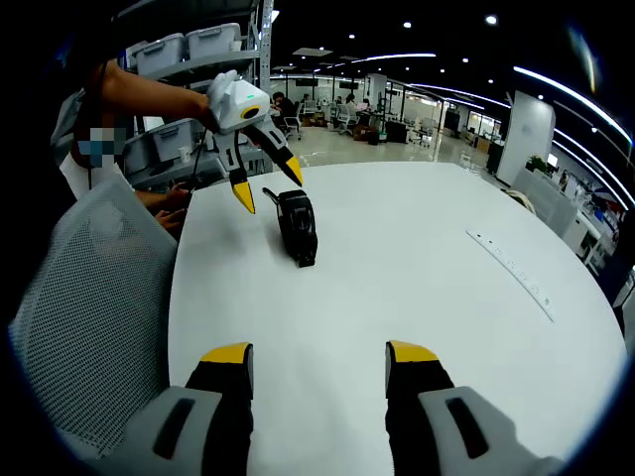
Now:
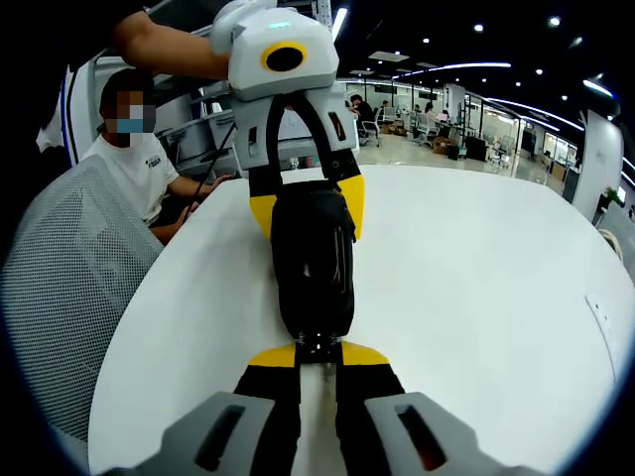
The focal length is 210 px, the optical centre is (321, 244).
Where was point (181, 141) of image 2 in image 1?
[126, 157]
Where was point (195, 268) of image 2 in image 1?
[218, 247]
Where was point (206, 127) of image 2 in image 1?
[149, 141]
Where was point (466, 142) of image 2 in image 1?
[387, 127]
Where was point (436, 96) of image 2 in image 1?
[357, 85]
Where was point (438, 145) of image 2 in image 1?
[358, 132]
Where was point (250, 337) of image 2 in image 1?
[274, 266]
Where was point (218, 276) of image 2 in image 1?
[238, 247]
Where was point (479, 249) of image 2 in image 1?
[379, 212]
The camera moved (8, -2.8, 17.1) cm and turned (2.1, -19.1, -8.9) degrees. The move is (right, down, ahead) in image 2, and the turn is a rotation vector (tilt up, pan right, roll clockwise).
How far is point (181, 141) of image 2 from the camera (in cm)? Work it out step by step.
Match in image 1: (126, 157)
Lens distortion: too large to triangulate
Depth by eye ≈ 96.4 cm
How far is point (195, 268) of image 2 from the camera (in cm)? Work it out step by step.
Match in image 1: (218, 247)
Lens distortion: too large to triangulate
Depth by eye ≈ 20.2 cm
